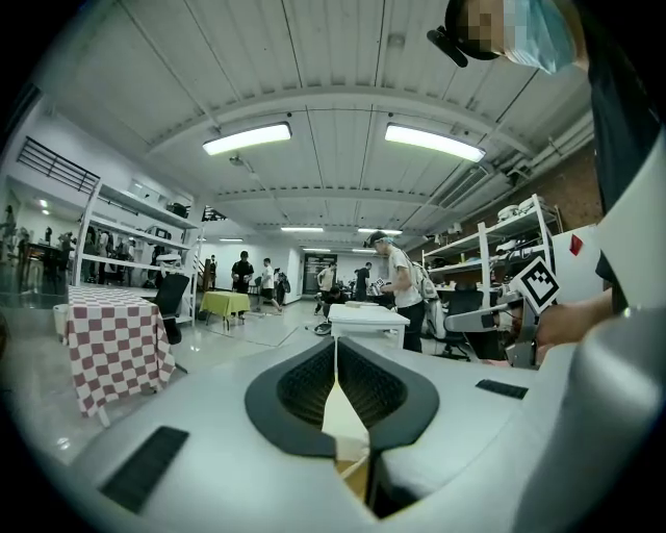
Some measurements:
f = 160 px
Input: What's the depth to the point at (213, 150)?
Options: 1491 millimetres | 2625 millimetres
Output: 1491 millimetres
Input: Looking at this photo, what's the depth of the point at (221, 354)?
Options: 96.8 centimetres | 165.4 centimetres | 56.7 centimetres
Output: 165.4 centimetres
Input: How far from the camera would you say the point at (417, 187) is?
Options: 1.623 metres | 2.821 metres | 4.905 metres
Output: 2.821 metres
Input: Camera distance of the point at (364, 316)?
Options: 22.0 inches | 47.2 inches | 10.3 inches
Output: 47.2 inches
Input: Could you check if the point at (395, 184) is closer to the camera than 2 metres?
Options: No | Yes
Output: No
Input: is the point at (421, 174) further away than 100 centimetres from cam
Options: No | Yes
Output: Yes
